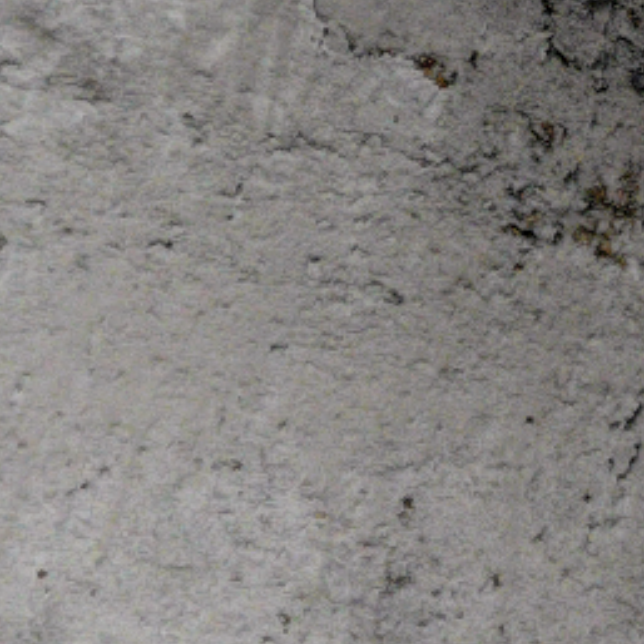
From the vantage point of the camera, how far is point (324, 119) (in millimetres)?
2771

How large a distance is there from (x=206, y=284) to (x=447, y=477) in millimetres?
962

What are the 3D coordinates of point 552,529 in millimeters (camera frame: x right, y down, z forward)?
(768, 695, 2538)

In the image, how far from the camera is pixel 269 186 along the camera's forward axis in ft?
8.71

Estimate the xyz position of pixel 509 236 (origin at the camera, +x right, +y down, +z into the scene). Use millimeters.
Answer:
(657, -274, 2813)

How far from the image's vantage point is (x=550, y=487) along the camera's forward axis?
2580mm

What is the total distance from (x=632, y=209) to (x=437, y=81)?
84cm

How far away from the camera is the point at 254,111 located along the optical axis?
8.92 feet

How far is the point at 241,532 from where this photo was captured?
7.59 feet

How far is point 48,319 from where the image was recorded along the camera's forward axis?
7.79 feet

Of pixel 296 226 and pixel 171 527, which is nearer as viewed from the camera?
pixel 171 527

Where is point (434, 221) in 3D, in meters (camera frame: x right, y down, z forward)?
(0.39, -0.32, 2.76)

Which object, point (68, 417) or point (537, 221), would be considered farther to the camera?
point (537, 221)

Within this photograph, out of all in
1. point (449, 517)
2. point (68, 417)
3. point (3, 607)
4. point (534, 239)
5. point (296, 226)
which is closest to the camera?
point (3, 607)

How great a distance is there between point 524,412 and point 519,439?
97 millimetres

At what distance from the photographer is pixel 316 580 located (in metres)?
2.32

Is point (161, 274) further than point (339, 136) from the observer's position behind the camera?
No

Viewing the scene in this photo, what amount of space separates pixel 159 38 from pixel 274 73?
37 cm

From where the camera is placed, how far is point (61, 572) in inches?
85.6

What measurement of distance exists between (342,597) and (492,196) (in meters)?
1.46

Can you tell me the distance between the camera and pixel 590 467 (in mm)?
2633

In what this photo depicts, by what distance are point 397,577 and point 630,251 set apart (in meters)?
1.46

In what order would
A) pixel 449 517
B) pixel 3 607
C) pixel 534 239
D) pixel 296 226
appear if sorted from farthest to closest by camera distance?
pixel 534 239, pixel 296 226, pixel 449 517, pixel 3 607
